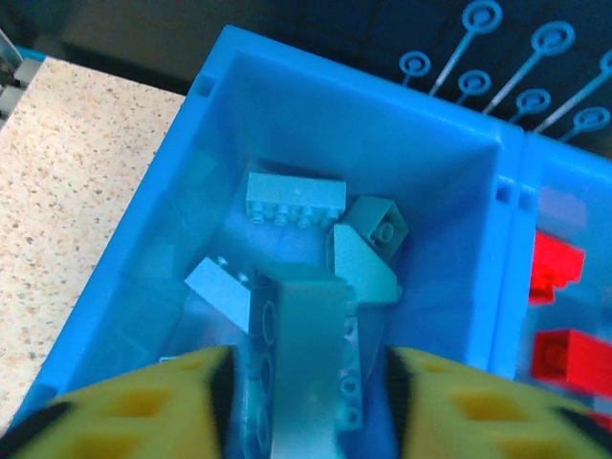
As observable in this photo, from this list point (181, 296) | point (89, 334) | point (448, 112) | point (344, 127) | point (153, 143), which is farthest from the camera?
point (153, 143)

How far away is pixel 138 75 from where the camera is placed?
0.295 m

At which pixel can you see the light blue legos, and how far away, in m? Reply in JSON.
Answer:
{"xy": [295, 199], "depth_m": 0.235}

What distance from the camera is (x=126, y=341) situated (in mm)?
156

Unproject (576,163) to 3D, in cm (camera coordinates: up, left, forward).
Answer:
(3.1, -12.7, 17.3)

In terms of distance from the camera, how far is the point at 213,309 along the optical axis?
0.238 metres

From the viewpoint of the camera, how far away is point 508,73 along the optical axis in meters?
0.206

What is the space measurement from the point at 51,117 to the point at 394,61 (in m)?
0.247

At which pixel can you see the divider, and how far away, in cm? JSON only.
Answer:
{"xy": [514, 248], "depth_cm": 15.7}

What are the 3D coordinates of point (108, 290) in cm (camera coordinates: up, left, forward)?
(-2.2, 7.1, 13.3)

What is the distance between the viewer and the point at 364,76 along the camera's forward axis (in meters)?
0.177

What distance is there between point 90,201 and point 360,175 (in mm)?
185

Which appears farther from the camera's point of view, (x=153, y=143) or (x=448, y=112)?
(x=153, y=143)

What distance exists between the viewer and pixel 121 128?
276 mm

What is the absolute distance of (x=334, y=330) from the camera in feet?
0.288

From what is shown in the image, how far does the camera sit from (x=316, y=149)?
22.1cm

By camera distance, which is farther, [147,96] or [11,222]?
[147,96]

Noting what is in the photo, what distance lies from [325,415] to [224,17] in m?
0.230

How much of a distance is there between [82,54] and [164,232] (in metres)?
0.225
